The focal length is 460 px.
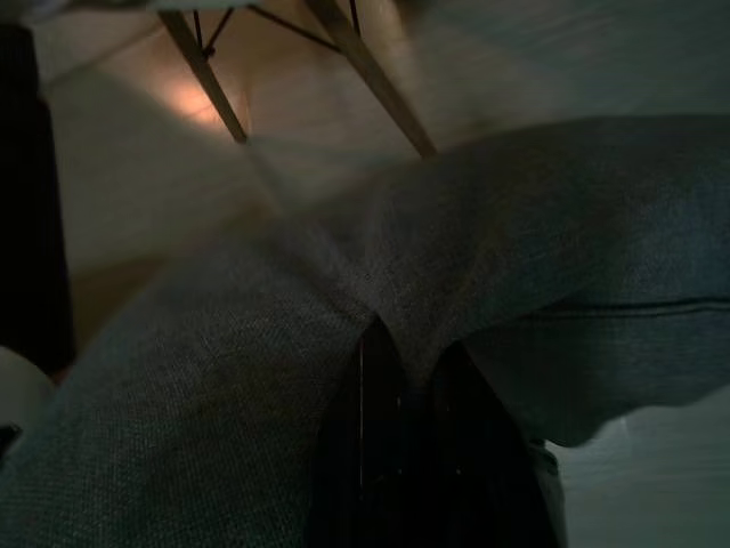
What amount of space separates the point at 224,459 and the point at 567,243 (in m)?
0.078

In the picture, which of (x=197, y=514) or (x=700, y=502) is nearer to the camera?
(x=197, y=514)

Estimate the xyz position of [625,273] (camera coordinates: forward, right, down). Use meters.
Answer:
(0.102, 0.057, 0.001)

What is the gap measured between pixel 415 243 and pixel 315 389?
0.121 ft

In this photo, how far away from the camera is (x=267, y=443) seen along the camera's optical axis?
87 mm

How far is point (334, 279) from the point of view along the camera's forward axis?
0.357 feet

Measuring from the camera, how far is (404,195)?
0.379ft

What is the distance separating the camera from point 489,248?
93 mm

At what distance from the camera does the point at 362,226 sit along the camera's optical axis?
0.115 m

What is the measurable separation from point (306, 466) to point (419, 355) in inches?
1.13

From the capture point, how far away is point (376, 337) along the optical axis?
9.1 centimetres

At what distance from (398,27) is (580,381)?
77.3cm

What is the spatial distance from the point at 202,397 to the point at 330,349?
0.089 feet

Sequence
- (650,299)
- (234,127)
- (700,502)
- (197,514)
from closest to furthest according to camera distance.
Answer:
(197,514) → (650,299) → (700,502) → (234,127)

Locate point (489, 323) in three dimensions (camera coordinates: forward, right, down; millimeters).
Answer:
(88, 23, 11)

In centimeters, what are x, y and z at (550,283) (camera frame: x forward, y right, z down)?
(9.3, 3.7, 0.3)

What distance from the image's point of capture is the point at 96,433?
89mm

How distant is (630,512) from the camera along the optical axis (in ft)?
1.860

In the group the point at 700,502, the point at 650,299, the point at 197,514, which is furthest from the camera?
the point at 700,502

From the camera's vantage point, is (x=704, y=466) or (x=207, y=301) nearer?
(x=207, y=301)

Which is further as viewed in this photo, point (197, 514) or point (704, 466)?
point (704, 466)

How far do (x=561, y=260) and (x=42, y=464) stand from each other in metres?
0.108

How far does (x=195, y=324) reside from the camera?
0.354 feet
